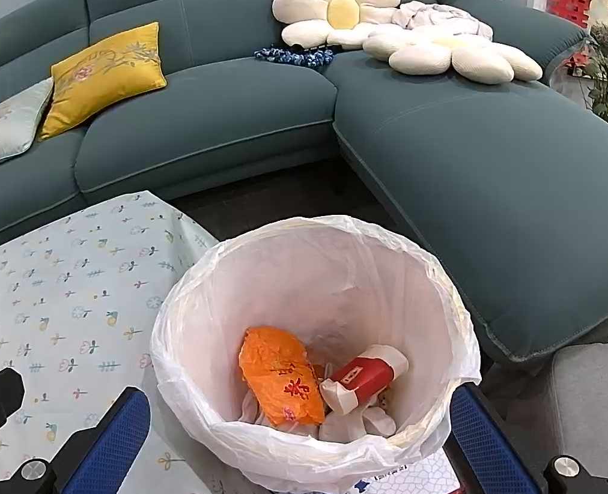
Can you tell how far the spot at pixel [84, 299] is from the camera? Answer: 363 mm
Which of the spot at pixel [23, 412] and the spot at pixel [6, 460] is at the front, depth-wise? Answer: the spot at pixel [6, 460]
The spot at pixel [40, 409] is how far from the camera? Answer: 264 mm
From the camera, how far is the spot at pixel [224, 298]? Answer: 367 mm
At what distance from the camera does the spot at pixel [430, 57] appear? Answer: 800 mm
